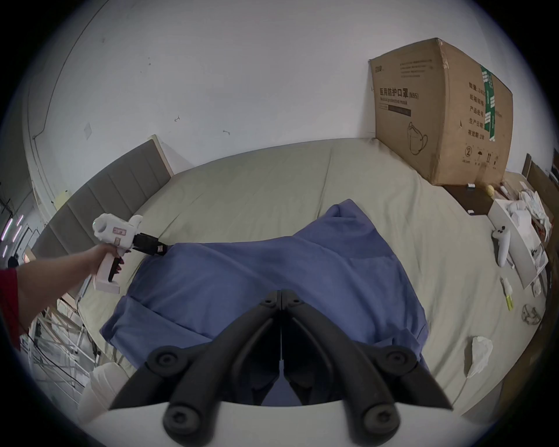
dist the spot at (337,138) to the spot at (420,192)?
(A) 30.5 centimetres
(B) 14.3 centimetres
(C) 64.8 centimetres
C

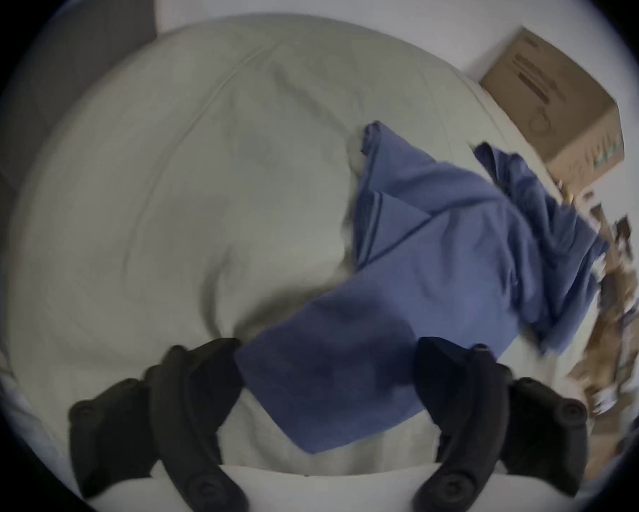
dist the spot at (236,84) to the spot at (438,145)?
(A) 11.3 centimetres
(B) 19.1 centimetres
B

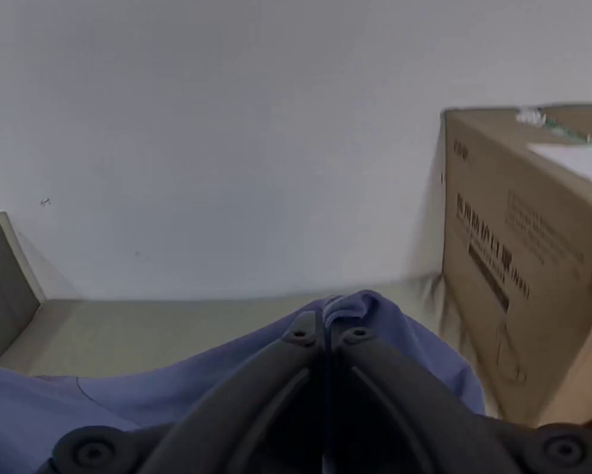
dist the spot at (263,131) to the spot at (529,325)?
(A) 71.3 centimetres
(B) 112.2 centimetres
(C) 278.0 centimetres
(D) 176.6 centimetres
A

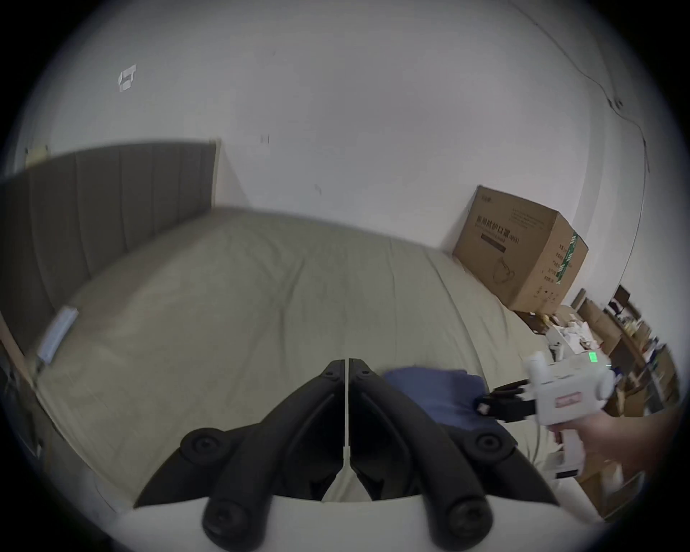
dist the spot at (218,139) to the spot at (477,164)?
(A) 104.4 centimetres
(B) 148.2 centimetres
B

